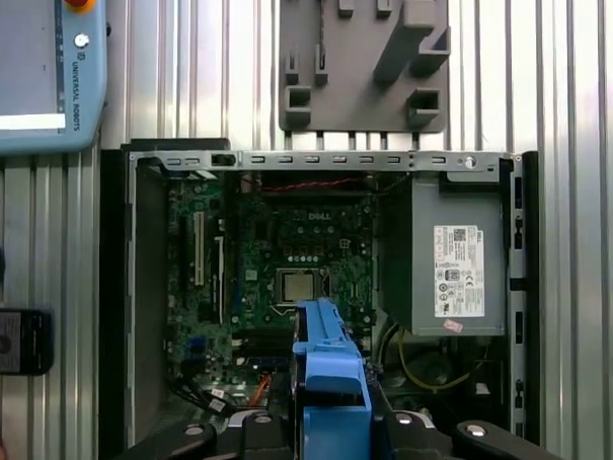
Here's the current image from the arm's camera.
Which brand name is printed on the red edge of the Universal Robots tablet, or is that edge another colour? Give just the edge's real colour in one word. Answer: Blue
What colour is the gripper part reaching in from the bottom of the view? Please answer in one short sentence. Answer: The gripper part is bright blue.
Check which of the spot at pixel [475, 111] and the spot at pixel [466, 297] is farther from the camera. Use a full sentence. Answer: Between the spot at pixel [466, 297] and the spot at pixel [475, 111], the one that lies farther from the camera is the spot at pixel [475, 111].
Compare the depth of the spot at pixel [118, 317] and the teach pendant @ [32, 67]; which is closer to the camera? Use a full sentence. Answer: The nearer to the camera, of the spot at pixel [118, 317] and the teach pendant @ [32, 67], is the spot at pixel [118, 317].
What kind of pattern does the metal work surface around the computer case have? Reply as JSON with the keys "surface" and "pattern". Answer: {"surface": "metal work surface", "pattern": "parallel grooves"}
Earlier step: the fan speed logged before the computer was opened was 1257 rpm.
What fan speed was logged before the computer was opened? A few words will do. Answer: It was 1257 rpm.
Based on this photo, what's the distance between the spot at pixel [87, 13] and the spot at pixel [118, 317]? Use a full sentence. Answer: From the spot at pixel [87, 13] to the spot at pixel [118, 317] it is 0.359 m.
